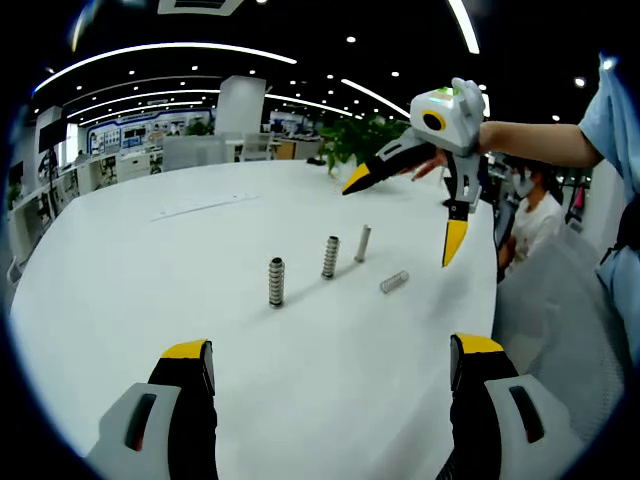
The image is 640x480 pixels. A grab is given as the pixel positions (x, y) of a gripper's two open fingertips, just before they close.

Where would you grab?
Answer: [[386, 276], [403, 288]]

